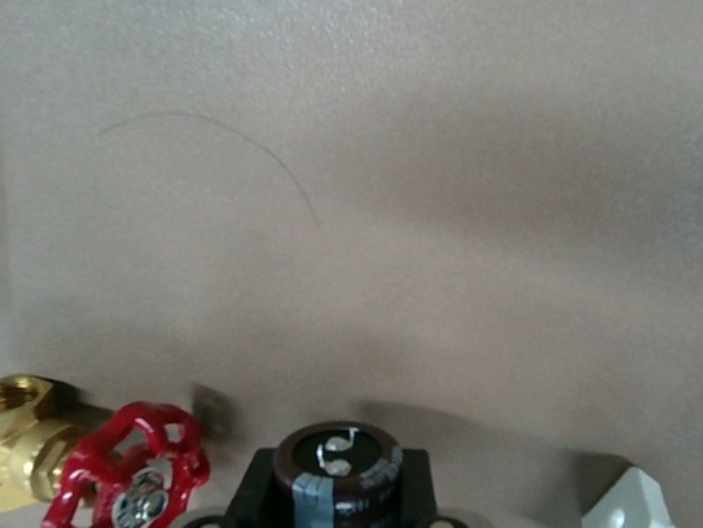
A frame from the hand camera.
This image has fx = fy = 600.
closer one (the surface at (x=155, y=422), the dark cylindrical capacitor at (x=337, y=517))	The dark cylindrical capacitor at (x=337, y=517)
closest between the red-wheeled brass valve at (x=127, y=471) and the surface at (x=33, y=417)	The red-wheeled brass valve at (x=127, y=471)
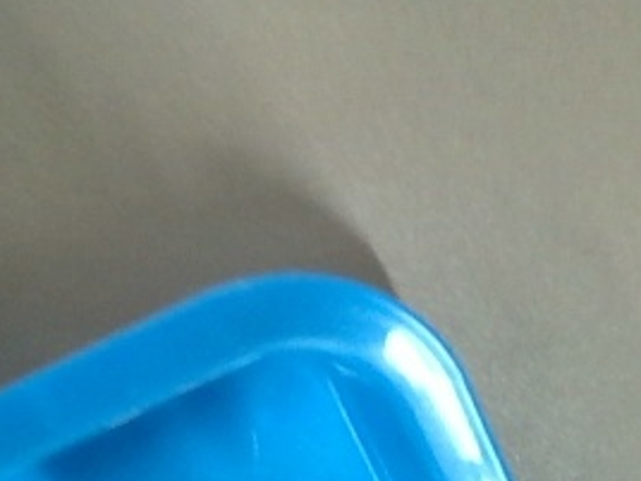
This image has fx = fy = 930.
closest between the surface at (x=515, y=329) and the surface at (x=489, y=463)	The surface at (x=489, y=463)
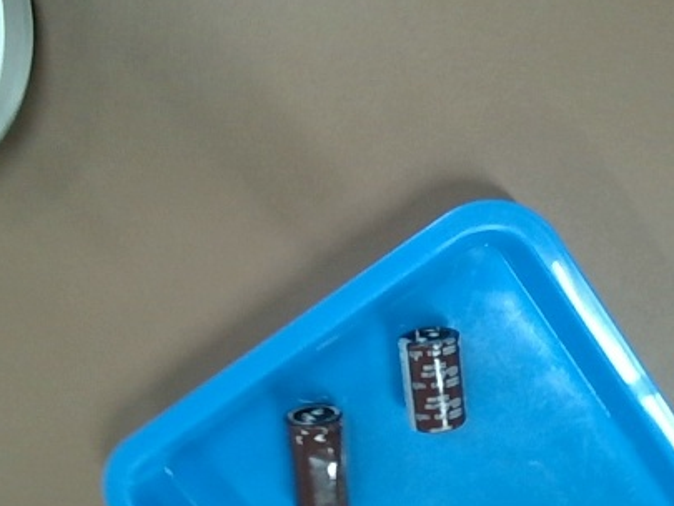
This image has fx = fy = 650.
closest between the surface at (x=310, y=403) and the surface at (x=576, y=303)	The surface at (x=576, y=303)
